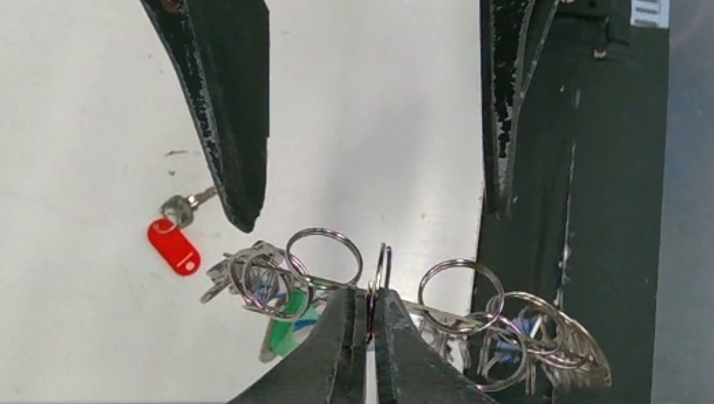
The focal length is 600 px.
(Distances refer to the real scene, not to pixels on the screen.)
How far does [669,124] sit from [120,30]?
1.414 ft

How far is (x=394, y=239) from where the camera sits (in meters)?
0.428

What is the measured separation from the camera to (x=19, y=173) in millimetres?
462

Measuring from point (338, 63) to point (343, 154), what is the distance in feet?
0.241

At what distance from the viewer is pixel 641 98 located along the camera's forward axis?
1.445ft

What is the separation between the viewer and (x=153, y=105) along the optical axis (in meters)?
0.468

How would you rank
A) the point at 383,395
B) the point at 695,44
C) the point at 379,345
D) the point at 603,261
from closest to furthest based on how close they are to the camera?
the point at 383,395 < the point at 379,345 < the point at 603,261 < the point at 695,44

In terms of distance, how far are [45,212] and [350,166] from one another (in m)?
0.231

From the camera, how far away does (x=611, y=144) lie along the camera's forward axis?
43.3cm

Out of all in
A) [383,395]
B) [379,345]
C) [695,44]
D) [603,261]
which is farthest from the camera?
[695,44]

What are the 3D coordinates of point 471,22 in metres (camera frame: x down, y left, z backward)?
(-0.139, -0.090, -0.467)

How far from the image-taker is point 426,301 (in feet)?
1.344

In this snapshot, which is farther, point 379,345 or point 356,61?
point 356,61

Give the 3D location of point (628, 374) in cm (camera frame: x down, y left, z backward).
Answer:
(11.7, -18.4, -39.1)

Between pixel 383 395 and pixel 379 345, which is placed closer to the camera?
pixel 383 395

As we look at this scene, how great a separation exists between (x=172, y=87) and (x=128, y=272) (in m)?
0.146

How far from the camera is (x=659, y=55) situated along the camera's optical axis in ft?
1.471

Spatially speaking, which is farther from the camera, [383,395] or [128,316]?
[128,316]

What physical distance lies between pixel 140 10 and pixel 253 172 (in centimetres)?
39.2

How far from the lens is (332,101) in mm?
458

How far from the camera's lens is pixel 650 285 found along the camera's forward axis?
40.5 cm

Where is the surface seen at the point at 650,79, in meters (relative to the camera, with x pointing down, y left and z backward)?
(-0.093, -0.221, -0.444)

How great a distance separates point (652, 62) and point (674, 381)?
235 millimetres
